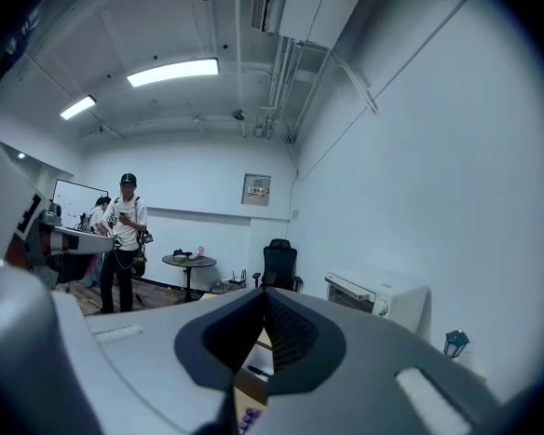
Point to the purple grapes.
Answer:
(247, 416)

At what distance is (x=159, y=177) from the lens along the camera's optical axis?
2243mm

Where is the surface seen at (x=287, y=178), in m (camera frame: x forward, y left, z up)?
(2.499, -0.279, 0.708)

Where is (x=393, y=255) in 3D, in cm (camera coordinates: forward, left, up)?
(59.5, -63.5, -19.4)

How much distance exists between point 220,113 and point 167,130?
135.5 centimetres

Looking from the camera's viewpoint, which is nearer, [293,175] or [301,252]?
[301,252]

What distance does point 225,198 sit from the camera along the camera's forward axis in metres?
2.345

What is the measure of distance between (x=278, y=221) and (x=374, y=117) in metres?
1.931

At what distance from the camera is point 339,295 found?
625mm

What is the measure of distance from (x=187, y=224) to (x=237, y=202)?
98.4cm

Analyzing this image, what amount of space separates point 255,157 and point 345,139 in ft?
5.698

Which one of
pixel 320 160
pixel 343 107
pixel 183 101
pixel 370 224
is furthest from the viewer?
pixel 183 101

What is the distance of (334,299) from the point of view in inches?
25.67

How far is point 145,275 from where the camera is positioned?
6.800 ft

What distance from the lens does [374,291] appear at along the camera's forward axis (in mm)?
401

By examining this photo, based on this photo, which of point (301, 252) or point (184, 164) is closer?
point (301, 252)

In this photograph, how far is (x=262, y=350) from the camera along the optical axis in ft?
1.038

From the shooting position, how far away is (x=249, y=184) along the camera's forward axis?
242.6cm
